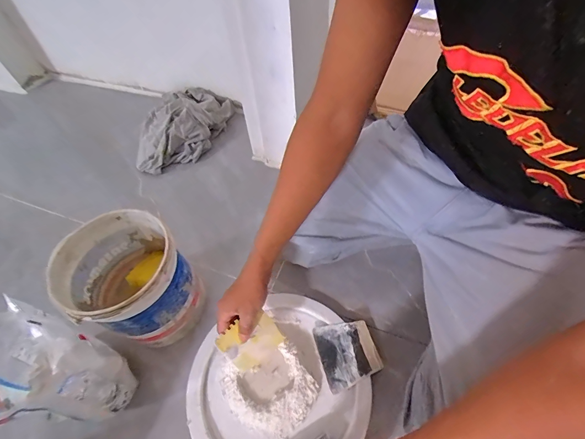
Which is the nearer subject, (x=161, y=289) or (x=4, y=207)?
(x=161, y=289)

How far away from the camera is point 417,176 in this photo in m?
0.451

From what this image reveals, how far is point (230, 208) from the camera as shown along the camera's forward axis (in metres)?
0.797

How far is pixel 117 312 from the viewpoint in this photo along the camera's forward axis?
421mm

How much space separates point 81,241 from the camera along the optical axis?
50.5 centimetres

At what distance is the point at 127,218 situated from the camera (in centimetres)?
52.7

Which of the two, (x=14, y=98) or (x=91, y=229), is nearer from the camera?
(x=91, y=229)

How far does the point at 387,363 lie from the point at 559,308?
283 millimetres

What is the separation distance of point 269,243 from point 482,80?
304 millimetres

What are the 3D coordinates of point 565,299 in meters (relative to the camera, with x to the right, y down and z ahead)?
(0.306, 0.089, 0.346)

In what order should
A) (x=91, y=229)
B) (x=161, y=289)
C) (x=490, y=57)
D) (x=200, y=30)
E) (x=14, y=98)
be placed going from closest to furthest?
(x=490, y=57) < (x=161, y=289) < (x=91, y=229) < (x=200, y=30) < (x=14, y=98)

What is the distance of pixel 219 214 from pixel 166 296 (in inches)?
12.87

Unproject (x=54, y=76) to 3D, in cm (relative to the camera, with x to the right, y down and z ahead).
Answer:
(-102.5, -61.8, 133.2)

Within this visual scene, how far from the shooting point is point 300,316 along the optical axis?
59.1 cm

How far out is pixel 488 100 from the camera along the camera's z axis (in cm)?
25.9

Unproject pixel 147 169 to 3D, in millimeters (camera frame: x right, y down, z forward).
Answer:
(-404, -139, 858)

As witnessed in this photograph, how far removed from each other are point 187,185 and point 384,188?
0.562 meters

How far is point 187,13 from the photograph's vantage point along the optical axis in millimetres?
640

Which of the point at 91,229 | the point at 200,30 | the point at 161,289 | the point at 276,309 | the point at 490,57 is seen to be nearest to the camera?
the point at 490,57

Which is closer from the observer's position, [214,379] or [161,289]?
[161,289]

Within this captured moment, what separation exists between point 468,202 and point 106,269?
608mm

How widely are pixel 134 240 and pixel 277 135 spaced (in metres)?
0.393

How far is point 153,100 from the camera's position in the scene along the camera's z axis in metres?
1.373
